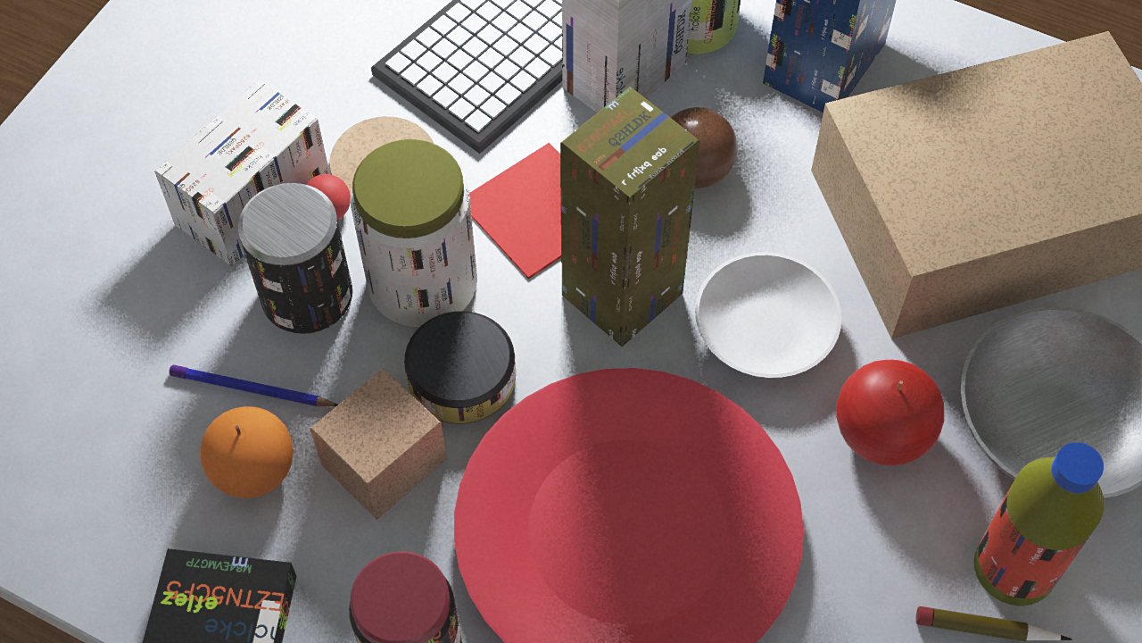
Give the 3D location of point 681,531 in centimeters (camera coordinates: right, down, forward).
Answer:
(8.2, 15.6, 119.1)

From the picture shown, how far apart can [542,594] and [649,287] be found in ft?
0.815

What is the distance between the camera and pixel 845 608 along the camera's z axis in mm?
1165

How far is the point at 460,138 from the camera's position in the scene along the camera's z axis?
137.6 cm

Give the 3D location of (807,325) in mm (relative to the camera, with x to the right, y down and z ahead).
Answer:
(188, 3, 1279)

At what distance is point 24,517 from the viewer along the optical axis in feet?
3.944

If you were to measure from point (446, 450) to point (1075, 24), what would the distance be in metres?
1.572

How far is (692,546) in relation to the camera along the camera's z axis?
3.890 feet

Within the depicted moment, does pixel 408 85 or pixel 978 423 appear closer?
pixel 978 423

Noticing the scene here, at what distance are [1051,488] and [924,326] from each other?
25.6 cm

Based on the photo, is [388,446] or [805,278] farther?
[805,278]

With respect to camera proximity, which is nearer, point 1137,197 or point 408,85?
point 1137,197

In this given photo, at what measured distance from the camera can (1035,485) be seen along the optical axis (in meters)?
1.059

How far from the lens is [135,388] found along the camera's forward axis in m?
1.257

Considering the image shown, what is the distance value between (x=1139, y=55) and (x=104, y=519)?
1777 millimetres

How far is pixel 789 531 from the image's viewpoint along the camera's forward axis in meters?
1.177

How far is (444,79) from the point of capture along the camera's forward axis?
4.567ft
